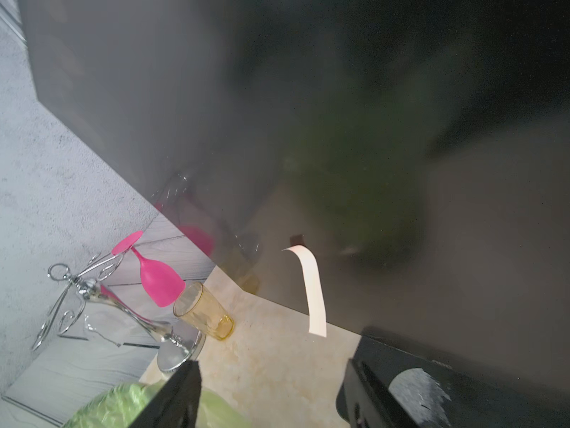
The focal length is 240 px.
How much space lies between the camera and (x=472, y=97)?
70 mm

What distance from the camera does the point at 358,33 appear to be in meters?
0.071

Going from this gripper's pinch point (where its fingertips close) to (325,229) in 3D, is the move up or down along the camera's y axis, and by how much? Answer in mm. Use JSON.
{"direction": "up", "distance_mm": 45}

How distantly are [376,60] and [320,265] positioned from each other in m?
0.139

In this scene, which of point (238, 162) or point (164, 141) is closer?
point (238, 162)

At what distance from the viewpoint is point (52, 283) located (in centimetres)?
50.2

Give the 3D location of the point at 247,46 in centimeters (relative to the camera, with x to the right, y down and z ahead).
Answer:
(-1.4, -5.6, 8.8)

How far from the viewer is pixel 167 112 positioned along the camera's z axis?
139mm

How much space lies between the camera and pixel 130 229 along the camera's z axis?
615mm

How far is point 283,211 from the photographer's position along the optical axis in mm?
157

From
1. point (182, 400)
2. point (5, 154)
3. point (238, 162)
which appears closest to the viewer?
point (182, 400)

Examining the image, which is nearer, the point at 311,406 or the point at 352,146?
the point at 352,146

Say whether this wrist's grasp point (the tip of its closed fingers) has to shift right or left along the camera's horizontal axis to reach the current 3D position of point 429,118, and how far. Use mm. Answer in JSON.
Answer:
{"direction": "right", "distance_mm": 44}

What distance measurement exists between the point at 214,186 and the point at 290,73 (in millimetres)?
109

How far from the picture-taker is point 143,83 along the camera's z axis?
0.429 ft

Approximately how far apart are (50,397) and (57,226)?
1.168 feet

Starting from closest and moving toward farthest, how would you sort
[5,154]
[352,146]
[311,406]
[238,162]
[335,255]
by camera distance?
[352,146], [238,162], [335,255], [311,406], [5,154]

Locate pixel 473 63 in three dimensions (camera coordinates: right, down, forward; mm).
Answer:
(48, -36, 65)

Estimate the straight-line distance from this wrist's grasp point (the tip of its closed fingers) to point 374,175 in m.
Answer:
0.079

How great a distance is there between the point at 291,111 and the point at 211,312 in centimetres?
49.4

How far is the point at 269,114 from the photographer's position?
0.105 m

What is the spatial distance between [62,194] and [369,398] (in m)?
0.696

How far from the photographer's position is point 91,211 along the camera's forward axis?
0.555 metres

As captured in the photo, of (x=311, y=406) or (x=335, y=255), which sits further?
(x=311, y=406)

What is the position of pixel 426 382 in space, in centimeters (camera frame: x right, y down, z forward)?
(18.9, 21.0, 32.1)

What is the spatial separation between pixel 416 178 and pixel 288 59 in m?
0.062

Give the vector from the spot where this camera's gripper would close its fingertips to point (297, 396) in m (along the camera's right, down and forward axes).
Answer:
(0.019, 0.230, 0.299)
